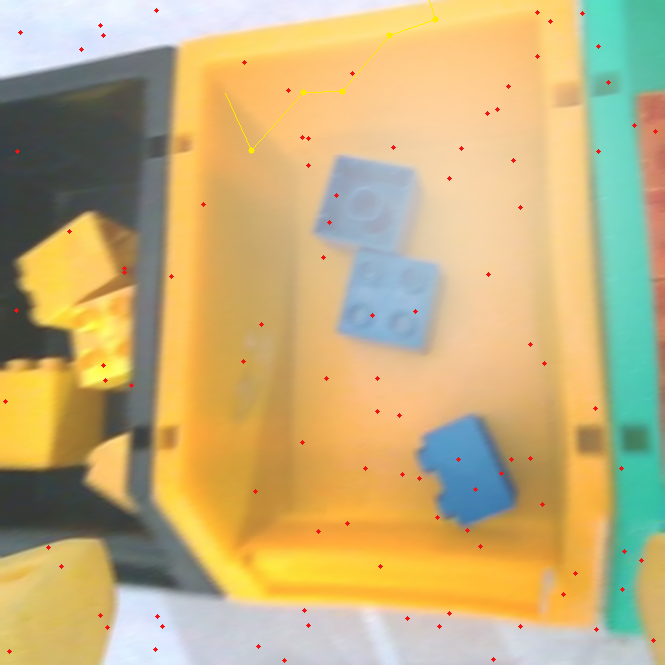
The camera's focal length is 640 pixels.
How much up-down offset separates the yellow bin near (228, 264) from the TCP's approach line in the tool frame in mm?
1 up

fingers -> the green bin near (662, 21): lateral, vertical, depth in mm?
80 right, 72 up, 125 forward

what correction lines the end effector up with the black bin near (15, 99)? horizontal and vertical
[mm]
122 left, 48 up

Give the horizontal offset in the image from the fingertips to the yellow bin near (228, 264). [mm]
45 left

